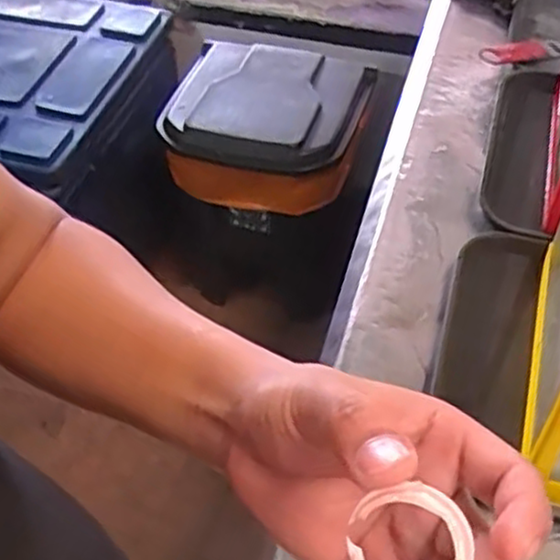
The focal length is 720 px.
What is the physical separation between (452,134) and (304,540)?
78.9 centimetres

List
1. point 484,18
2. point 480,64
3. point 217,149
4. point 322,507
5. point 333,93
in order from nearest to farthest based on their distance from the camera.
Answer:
1. point 322,507
2. point 480,64
3. point 484,18
4. point 217,149
5. point 333,93

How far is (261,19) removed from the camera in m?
1.568

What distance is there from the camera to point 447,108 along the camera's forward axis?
1.013 meters

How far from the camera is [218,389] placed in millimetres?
322

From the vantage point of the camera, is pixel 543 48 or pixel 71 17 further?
pixel 71 17

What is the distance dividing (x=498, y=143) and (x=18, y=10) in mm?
1117

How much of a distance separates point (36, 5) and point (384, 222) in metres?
1.106

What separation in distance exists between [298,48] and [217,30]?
200 mm

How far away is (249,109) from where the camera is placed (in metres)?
1.394

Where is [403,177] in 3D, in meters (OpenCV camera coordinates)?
(0.158, -0.130, 0.916)

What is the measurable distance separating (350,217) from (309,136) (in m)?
0.188

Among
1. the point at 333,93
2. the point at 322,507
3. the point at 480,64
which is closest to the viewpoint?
the point at 322,507

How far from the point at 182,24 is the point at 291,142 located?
50.3 cm

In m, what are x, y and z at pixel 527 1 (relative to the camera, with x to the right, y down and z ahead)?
(0.396, -0.446, 1.158)

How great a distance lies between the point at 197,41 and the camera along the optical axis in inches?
64.14

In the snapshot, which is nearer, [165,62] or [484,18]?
[484,18]

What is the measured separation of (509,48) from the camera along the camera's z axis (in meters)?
1.062

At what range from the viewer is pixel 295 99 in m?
1.410

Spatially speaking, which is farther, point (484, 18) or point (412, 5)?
point (412, 5)

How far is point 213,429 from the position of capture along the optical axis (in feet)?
1.062

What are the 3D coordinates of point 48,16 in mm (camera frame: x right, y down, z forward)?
(-499, -568, 1580)

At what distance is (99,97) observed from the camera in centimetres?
149.1
